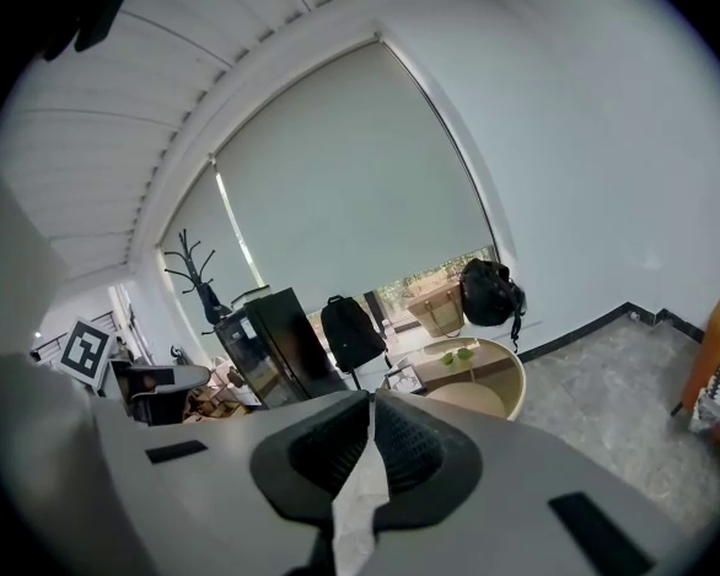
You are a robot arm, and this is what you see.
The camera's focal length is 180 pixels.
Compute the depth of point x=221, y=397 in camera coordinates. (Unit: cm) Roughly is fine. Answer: 204 centimeters.
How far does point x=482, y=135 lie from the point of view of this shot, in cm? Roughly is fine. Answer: 73 centimeters.
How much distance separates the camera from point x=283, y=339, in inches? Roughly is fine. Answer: 40 inches.
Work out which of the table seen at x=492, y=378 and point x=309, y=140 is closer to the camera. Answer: The table seen at x=492, y=378.
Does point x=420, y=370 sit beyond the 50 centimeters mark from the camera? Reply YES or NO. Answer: YES.
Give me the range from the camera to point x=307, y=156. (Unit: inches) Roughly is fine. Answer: 48 inches.
